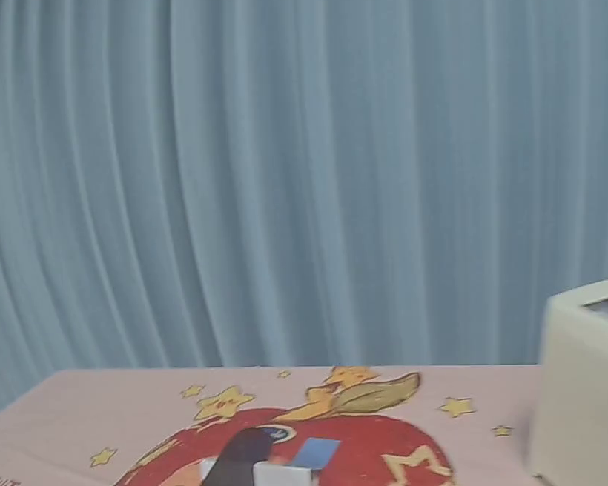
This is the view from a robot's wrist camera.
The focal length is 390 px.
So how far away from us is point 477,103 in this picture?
approximately 32.9 inches
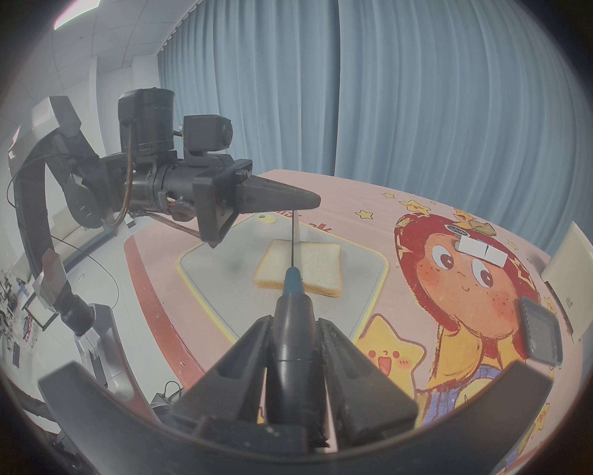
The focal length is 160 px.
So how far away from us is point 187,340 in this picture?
approximately 4.8 inches
